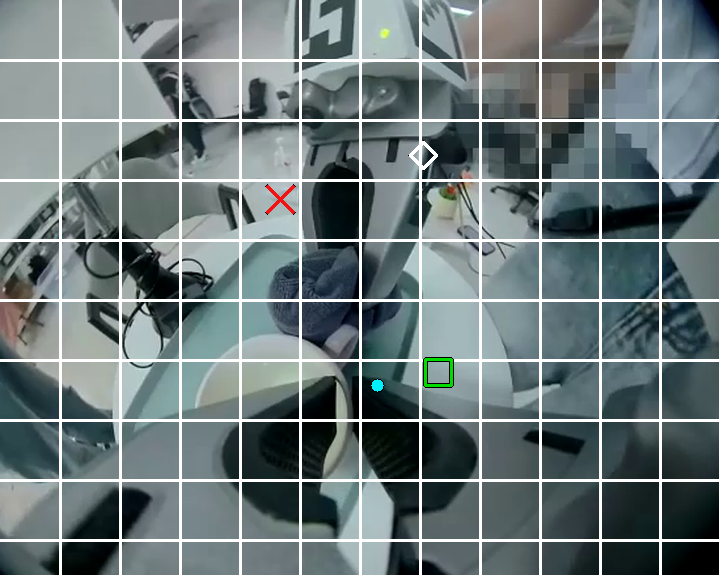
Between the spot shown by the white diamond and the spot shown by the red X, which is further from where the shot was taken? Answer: the spot shown by the red X
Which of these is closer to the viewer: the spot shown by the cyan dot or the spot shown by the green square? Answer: the spot shown by the cyan dot
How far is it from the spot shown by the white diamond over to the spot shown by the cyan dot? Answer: 11.6 cm
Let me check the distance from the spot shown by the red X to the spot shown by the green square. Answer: 87.6 cm
